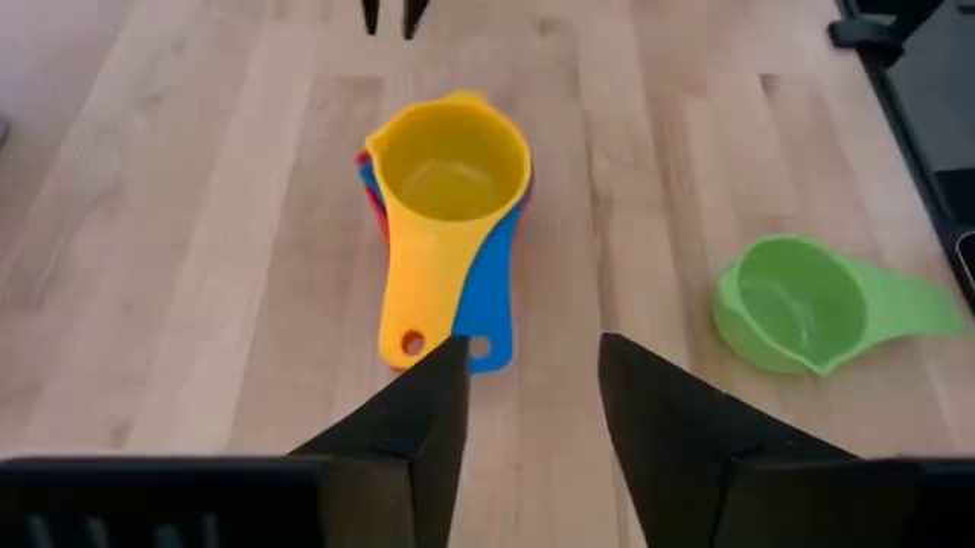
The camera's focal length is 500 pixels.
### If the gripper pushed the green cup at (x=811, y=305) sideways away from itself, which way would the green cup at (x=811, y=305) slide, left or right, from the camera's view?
right

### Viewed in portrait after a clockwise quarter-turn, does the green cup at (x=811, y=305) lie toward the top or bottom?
bottom

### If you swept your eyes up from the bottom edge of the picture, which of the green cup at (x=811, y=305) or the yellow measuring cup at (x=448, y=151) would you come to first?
the green cup

